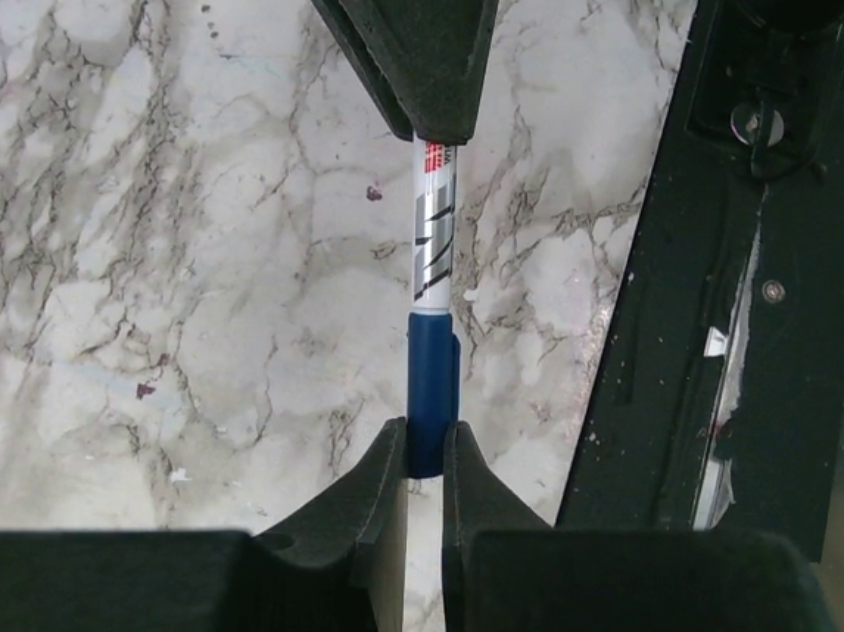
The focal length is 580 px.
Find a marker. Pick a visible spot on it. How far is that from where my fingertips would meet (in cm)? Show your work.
Where the fingertips would meet: pixel (429, 434), depth ≈ 14.9 cm
Marker: pixel (432, 342), depth ≈ 13.9 cm
Ahead = object depth - fingertip depth = 13.9 - 14.9 = -1.0 cm
Right of the fingertips ≈ 0.1 cm
Down from the fingertips ≈ -2.3 cm
Straight-line distance = √(ahead² + right² + down²) = √((-1.0)² + 0.1² + (-2.3)²) = 2.5 cm
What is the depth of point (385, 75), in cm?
12.3
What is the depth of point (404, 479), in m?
0.10
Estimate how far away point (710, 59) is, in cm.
33.1
